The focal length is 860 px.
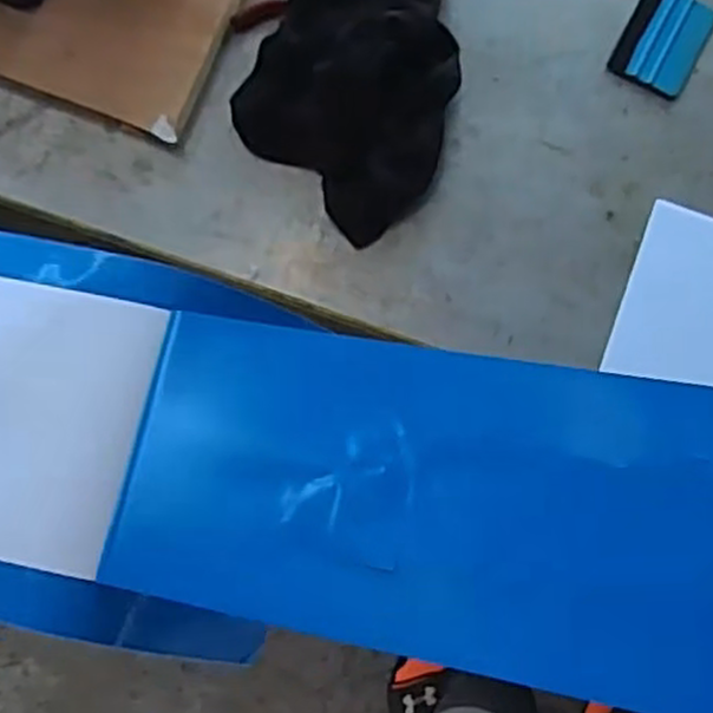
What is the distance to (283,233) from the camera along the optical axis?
2.602 ft

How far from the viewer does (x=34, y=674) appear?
4.754ft

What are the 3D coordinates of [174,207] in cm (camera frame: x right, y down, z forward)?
(-15.0, -12.4, 80.6)

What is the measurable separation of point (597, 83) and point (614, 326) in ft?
0.74

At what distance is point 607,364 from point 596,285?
2.78 inches

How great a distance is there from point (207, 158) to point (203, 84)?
0.218 feet

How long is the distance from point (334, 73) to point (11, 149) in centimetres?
30.7

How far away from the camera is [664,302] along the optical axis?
2.426 ft

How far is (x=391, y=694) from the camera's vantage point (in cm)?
134.0

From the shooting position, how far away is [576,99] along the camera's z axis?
0.79 m

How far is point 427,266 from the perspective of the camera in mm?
770

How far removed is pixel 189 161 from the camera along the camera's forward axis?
2.669 ft

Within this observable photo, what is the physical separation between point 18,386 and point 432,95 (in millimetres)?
425

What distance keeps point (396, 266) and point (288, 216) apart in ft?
0.34

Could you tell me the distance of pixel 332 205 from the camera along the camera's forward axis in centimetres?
78.7

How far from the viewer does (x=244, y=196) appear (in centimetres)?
80.0

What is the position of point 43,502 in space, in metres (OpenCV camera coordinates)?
(-0.163, 0.081, 0.491)

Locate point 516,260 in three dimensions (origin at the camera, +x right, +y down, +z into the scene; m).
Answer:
(0.143, -0.083, 0.761)
